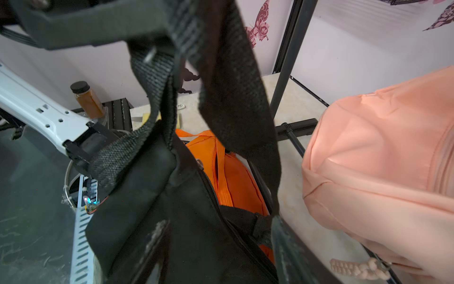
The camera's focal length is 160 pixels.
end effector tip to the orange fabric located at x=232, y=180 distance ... 28.9 centimeters
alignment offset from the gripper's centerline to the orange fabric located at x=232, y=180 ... right by 2.4 centimeters, down by 17.0 centimeters
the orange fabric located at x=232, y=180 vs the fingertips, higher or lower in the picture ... higher
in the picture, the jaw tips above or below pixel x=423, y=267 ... above
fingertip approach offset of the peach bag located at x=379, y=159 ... 9.1 centimeters
